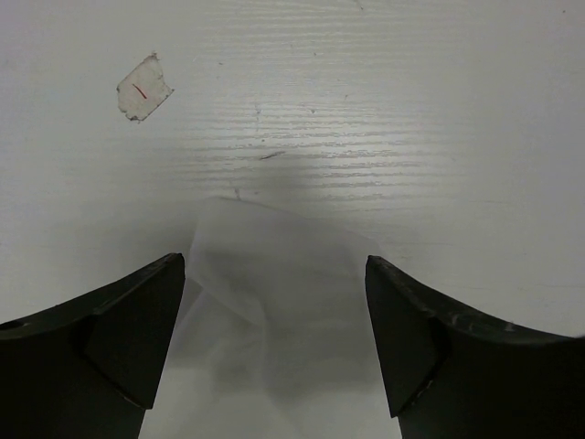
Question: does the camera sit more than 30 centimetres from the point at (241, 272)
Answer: No.

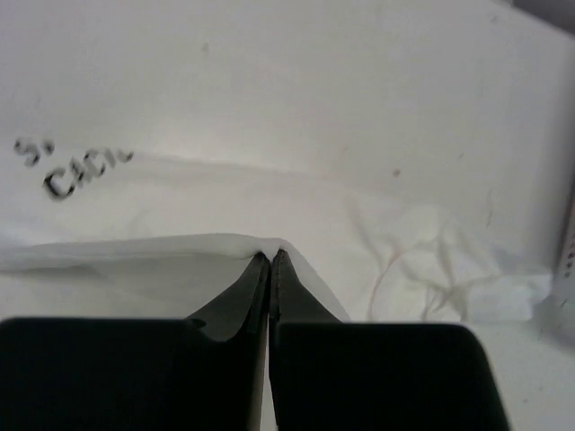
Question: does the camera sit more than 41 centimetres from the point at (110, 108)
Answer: No.

